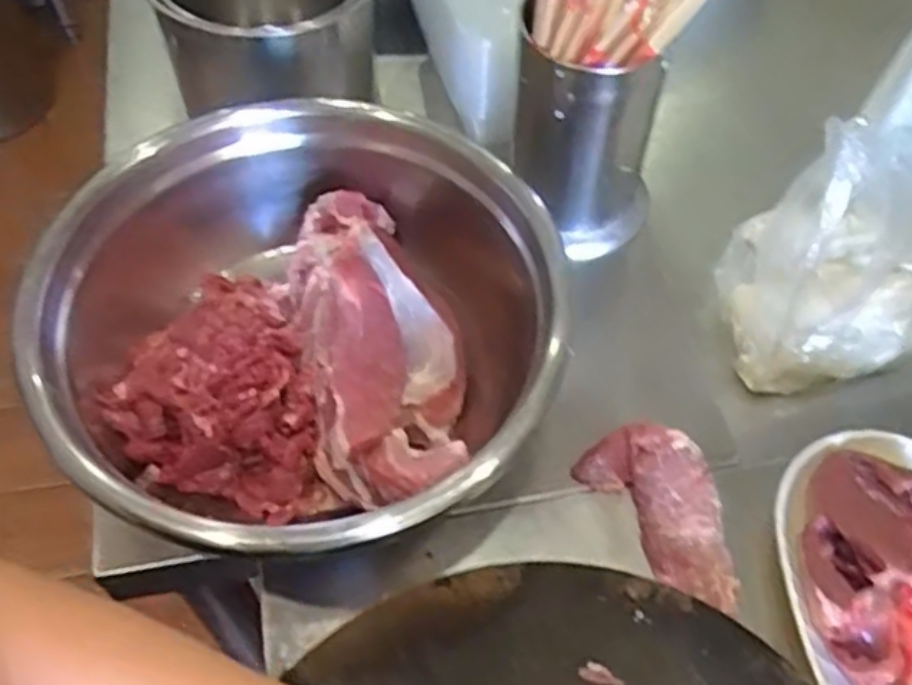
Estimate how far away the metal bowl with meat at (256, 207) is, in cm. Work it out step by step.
Opposite edges: (12, 326), (570, 326)
Actual size ≈ 31.7 cm
Size in pixels = 570 − 12 = 558 px
Focal length ≈ 880 px
Depth = focal length × actual size ÷ size in pixels = 880 × 31.7 ÷ 558 = 50.0 cm
